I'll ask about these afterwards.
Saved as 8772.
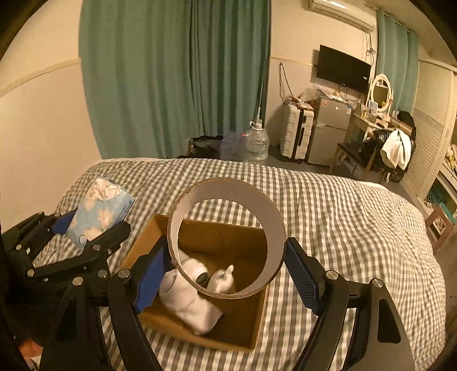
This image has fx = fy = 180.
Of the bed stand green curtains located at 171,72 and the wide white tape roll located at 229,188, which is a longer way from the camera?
The bed stand green curtains.
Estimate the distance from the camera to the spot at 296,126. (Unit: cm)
164 centimetres.
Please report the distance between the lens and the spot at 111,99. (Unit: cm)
77 centimetres.
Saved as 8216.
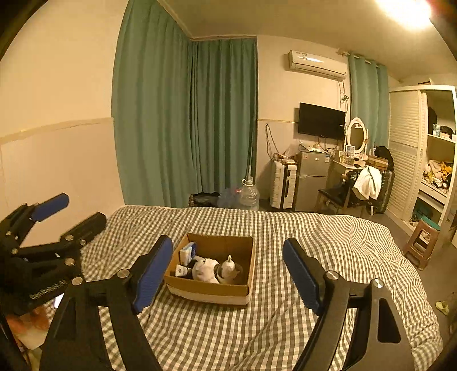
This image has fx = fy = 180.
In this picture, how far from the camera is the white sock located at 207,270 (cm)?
44 centimetres.
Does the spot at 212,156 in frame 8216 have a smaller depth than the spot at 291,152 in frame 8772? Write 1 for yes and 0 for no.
0
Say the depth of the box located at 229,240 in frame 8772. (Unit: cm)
30 centimetres.
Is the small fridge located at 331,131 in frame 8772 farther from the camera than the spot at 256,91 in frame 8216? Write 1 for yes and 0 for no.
0
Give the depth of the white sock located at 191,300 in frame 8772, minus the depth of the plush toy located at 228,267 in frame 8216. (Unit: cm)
-24 centimetres.
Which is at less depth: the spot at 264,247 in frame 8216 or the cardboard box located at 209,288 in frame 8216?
The cardboard box located at 209,288 in frame 8216.
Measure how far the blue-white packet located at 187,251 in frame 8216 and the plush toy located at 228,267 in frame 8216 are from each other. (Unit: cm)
13 centimetres.
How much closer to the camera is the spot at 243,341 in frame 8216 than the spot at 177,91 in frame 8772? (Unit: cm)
128 centimetres.
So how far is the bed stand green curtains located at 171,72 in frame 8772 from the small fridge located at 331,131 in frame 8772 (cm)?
178 centimetres.
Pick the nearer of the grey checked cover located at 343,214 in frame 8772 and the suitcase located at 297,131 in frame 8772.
The grey checked cover.
